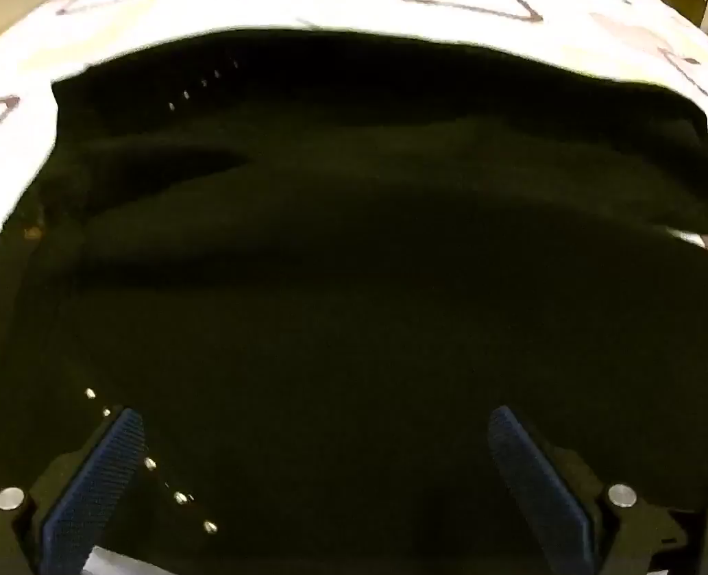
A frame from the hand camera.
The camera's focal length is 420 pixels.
Do you think point <319, 522> or point <394, 2> is closer to the camera?
Answer:
That's point <319, 522>.
Figure out whether point <46, 499> or point <303, 573> is nearer the camera.
Answer:
Going with point <46, 499>.
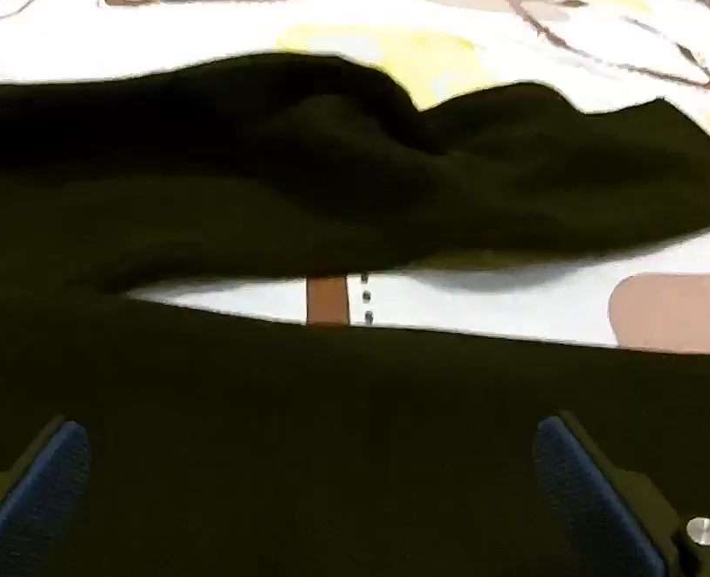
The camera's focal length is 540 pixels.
Do you think point <306, 247> or point <682, 168> is closer to the camera?
Answer:
That's point <306, 247>.
Figure out whether point <89, 242> or point <655, 123> is nearer the camera.
Answer:
Going with point <89, 242>.
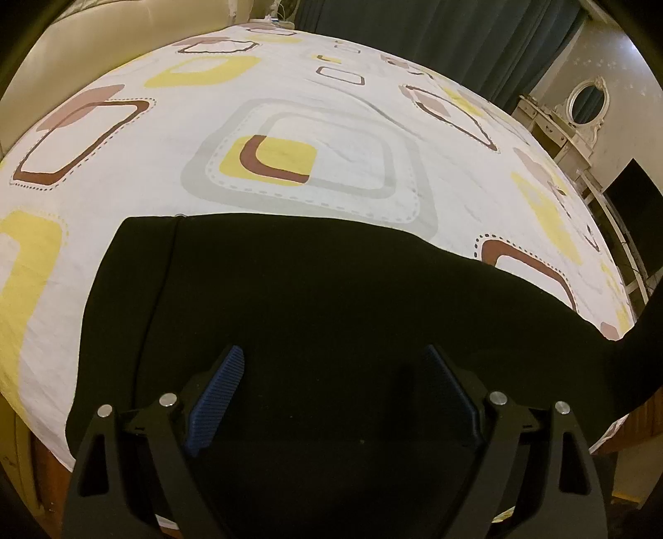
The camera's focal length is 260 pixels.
Do you think point <502, 103> or point <326, 154> is closer to the camera?
Answer:
That's point <326, 154>.
Figure out whether point <205, 308> or point <544, 223> is nearer the camera.
Answer:
Going with point <205, 308>.
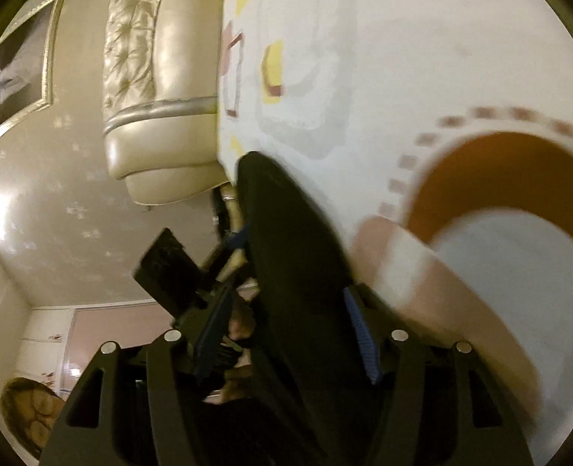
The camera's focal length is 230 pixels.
Do you think point <185, 67> or point <322, 54> is closer to the camera?
Answer:
That's point <322, 54>.
Figure out whether point <215, 343> or point <287, 258> is nearer the camera.
Answer:
Going with point <215, 343>.
